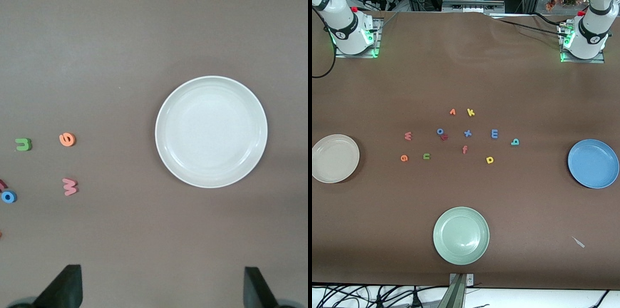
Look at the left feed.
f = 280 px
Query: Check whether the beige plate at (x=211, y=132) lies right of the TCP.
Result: yes
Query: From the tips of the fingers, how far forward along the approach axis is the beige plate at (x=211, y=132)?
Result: 35.5 centimetres
